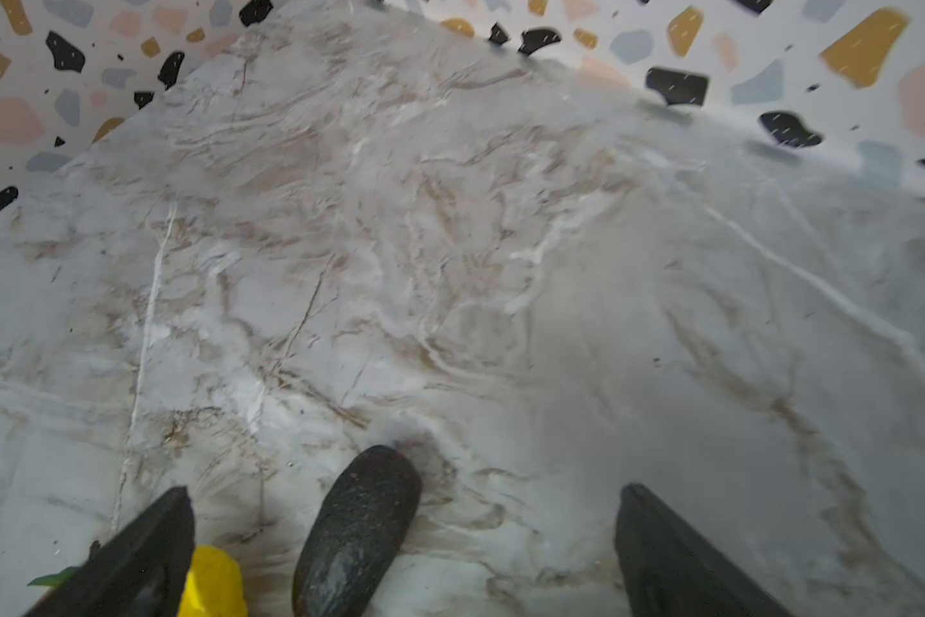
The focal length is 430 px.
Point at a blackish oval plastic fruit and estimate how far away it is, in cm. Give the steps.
Location: (367, 511)
Opposite edges: (312, 527), (390, 562)
Span in pixels = √((390 - 312)² + (562 - 527)²) = 85 px
Actual span ≈ 4.5 cm
Distance from the camera = focal length × actual span / span in pixels = 430 × 4.5 / 85 = 22.8 cm
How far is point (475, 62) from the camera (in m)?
0.481
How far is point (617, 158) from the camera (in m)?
0.389
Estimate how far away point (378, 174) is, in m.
0.411
